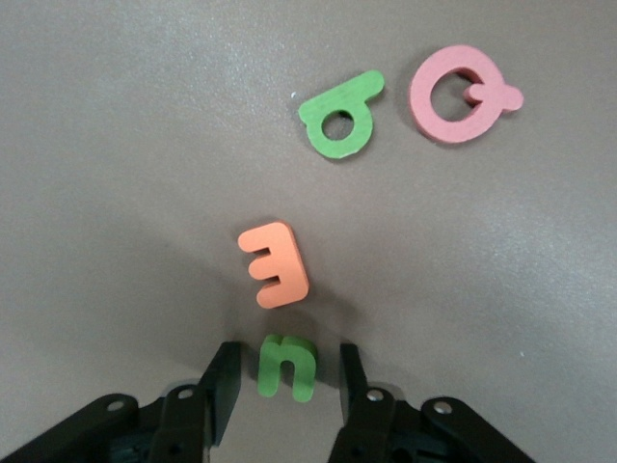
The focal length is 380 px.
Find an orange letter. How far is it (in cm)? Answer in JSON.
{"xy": [273, 236], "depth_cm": 14.2}
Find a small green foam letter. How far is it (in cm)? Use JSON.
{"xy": [348, 96], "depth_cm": 13.3}
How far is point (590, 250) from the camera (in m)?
0.143
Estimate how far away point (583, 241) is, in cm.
14.3
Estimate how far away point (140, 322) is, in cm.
15.9
